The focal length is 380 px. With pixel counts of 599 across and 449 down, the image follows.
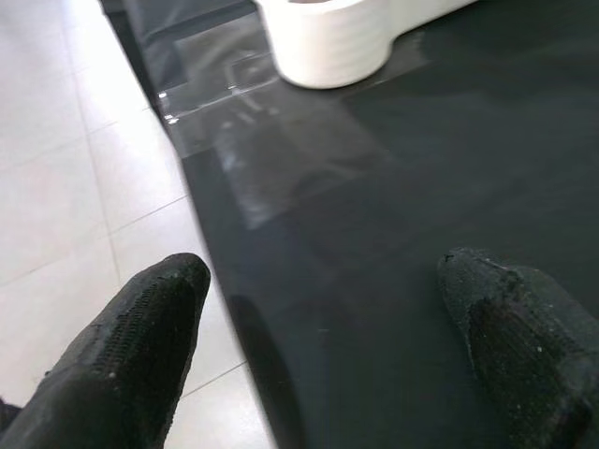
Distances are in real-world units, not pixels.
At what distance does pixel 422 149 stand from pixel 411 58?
5.9cm

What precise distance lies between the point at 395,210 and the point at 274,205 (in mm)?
45

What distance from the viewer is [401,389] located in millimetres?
93

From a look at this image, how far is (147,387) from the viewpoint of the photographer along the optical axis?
0.065 m

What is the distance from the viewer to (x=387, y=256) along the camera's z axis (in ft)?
0.400

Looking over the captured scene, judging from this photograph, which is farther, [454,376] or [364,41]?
[364,41]

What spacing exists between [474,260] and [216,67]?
0.589 feet

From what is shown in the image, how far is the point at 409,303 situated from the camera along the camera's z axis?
109 millimetres

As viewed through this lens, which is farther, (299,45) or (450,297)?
(299,45)

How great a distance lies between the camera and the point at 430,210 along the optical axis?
12.9 cm

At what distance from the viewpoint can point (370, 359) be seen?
0.101 meters

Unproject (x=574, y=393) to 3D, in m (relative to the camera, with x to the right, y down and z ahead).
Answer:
(0.041, 0.025, 0.057)

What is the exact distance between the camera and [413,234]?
12.5cm

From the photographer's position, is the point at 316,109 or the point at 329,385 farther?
the point at 316,109

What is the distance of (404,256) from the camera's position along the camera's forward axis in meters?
0.120

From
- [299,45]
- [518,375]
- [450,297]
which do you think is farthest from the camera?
[299,45]

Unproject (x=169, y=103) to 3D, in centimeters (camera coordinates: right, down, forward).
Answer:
(-7.2, -6.6, 20.5)

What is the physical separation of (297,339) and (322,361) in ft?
0.034

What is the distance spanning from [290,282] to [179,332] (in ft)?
0.159

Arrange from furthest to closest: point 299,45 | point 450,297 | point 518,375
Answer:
point 299,45 > point 450,297 > point 518,375

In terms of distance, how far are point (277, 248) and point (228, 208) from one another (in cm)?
3.0

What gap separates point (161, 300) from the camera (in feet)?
0.249

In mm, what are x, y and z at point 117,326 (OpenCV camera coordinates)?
(-33, 18, 67)
